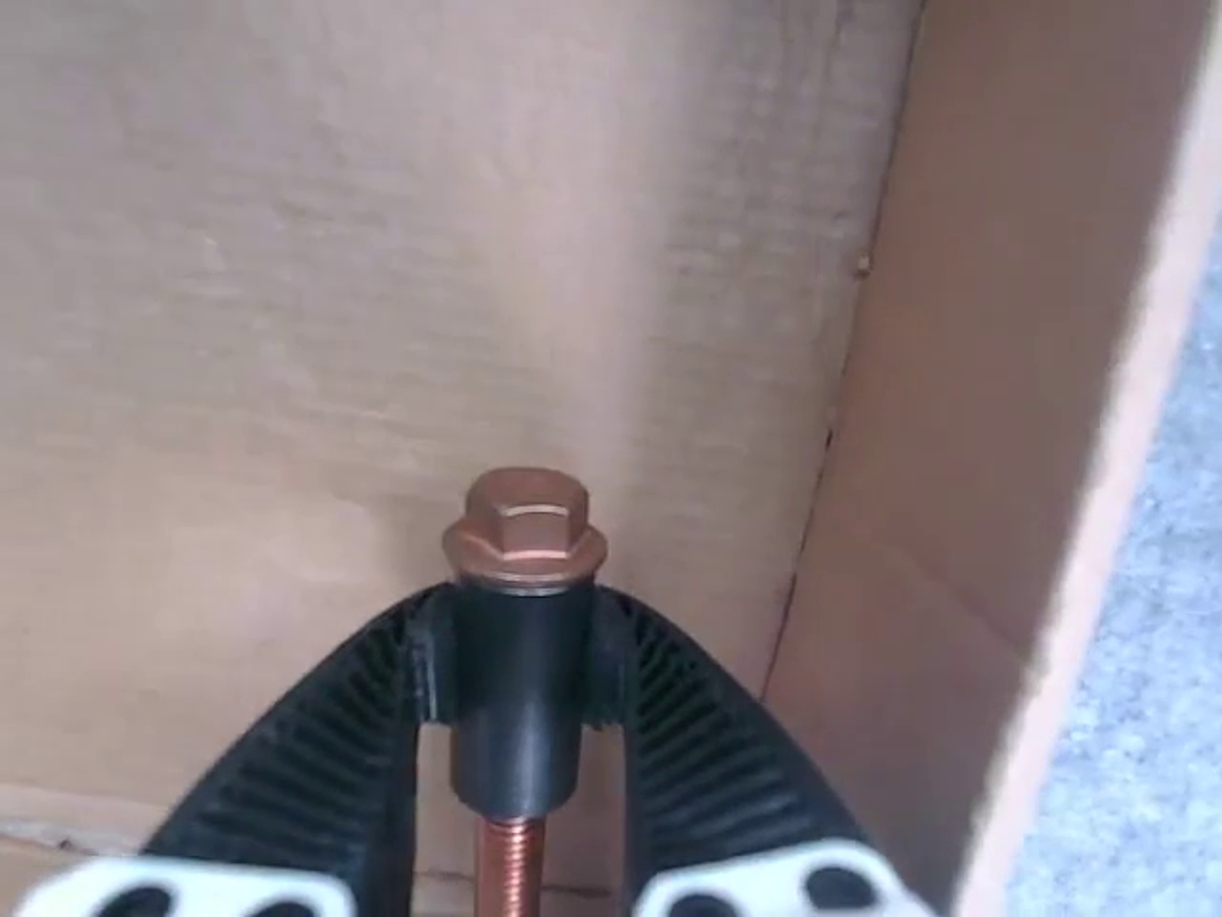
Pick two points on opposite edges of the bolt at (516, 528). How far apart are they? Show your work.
True size ≈ 2.0 cm
Endpoints: (447, 528), (596, 528)
Apparent size = 596 - 447 = 149 px
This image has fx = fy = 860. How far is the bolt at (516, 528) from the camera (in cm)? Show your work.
Depth = focal length × true size / apparent size = 860 × 2.0 / 149 = 11.5 cm
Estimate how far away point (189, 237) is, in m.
0.144
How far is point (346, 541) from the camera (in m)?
0.153
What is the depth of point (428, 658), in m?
0.113
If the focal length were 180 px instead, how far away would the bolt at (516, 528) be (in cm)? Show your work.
Depth = focal length × true size / apparent size = 180 × 2.0 / 149 = 2.4 cm
